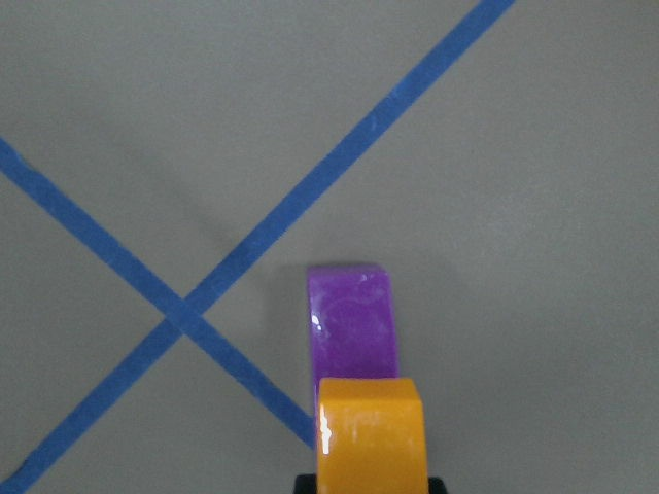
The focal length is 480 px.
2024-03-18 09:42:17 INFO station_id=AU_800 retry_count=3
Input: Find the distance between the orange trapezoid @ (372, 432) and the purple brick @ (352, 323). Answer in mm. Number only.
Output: 42
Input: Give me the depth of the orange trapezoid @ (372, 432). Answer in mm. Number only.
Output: 135
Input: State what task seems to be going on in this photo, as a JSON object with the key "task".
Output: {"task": "stacking or placing one block on another"}
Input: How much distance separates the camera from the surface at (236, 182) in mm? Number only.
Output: 188
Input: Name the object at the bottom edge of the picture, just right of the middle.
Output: an orange block
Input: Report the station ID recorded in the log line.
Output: AU_800
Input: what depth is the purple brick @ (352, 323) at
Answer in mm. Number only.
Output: 167
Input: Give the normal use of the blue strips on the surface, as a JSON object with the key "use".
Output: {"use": "marking lines or areas on a surface"}
